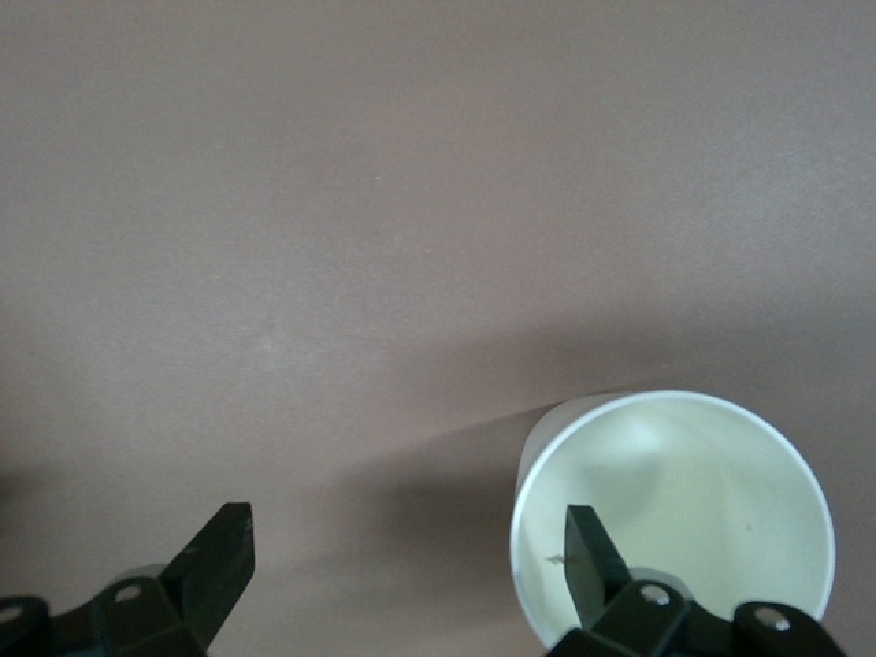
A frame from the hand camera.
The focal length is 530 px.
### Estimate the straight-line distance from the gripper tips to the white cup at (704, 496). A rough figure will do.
105 mm

